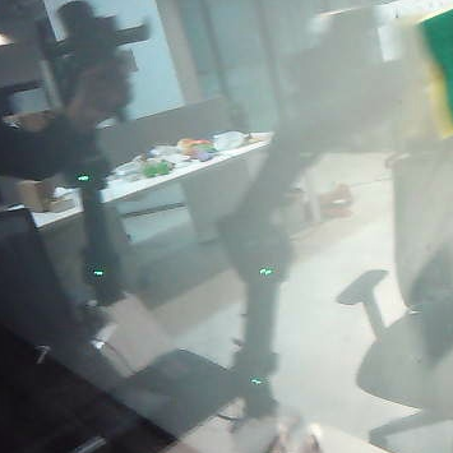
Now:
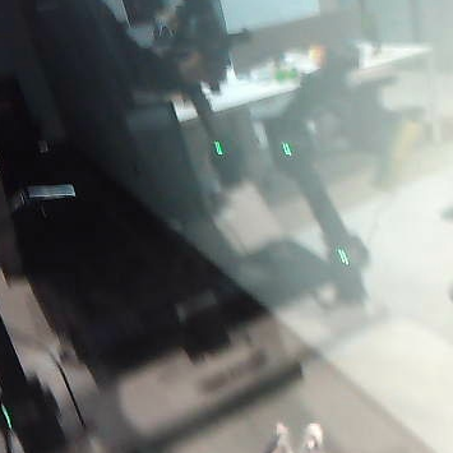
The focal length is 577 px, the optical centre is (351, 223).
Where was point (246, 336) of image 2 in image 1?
out of view
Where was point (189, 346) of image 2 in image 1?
out of view
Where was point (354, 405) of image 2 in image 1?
out of view
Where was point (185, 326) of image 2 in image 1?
out of view
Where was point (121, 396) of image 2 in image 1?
out of view
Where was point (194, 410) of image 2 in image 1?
out of view
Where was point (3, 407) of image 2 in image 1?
out of view
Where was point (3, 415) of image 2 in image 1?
out of view
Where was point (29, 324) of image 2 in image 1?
out of view
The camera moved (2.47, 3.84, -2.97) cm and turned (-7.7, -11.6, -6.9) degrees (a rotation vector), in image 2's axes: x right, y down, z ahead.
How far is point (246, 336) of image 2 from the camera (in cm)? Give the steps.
In image 1: out of view, so can't triangulate
Depth by eye ≈ 118.6 cm
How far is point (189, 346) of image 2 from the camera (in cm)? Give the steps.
In image 1: out of view, so can't triangulate
Depth by eye ≈ 115.0 cm
